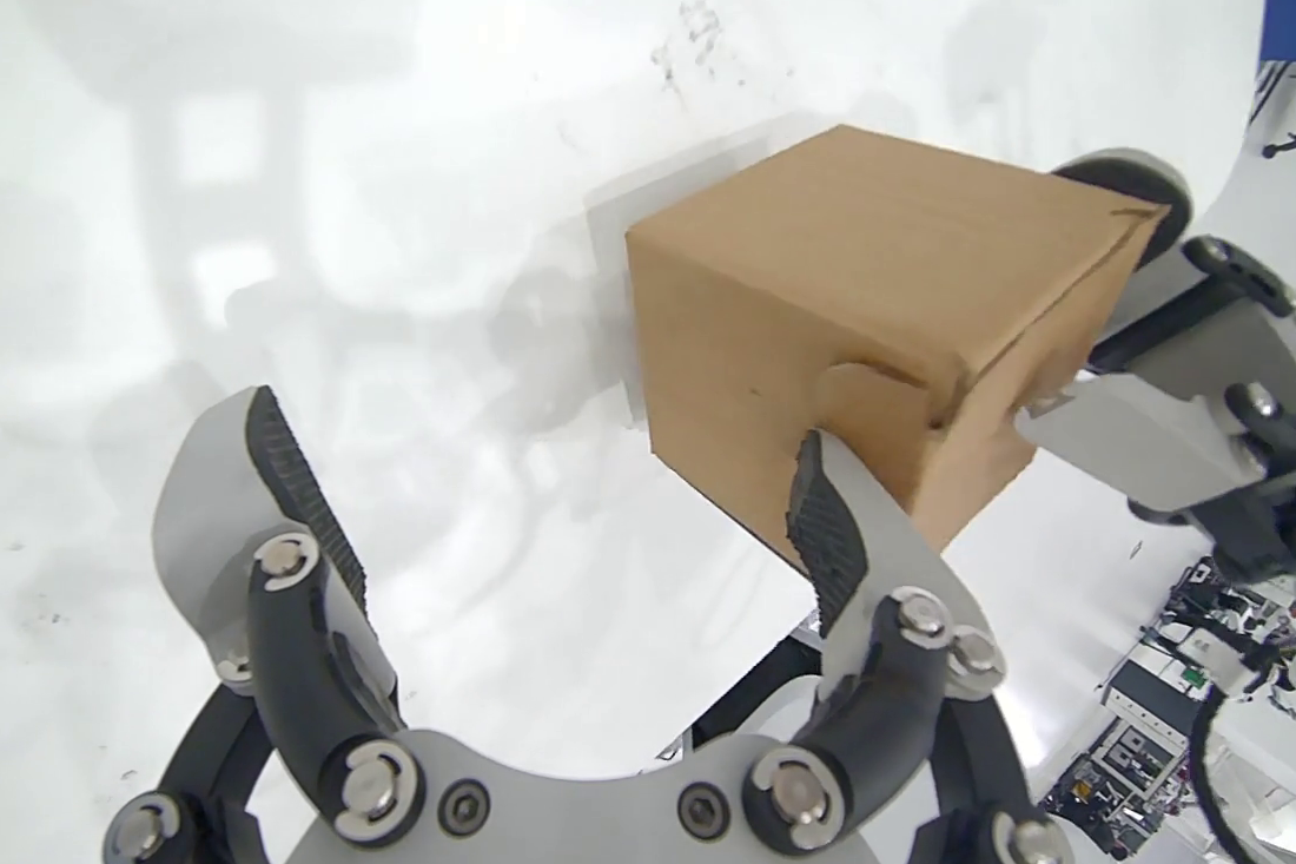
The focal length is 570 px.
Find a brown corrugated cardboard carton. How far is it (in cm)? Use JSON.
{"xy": [880, 291], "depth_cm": 10.7}
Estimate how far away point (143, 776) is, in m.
0.167
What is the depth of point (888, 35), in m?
0.176
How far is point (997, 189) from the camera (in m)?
0.124
